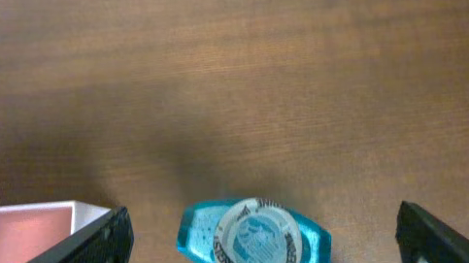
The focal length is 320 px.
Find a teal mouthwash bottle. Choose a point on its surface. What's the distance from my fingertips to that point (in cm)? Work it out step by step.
Where the fingertips would meet: pixel (251, 224), depth ~ 9.5 cm
Teal mouthwash bottle: pixel (250, 240), depth ~ 11.0 cm
Ahead = object depth - fingertip depth = 11.0 - 9.5 = 1.5 cm
Right of the fingertips ~ -0.1 cm
Down from the fingertips ~ 1.1 cm
Straight-line distance = sqrt(ahead**2 + right**2 + down**2) = sqrt(1.5**2 + (-0.1)**2 + 1.1**2) = 1.9 cm
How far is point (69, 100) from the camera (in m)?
0.31
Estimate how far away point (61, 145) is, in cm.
29.6
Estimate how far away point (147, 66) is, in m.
0.33
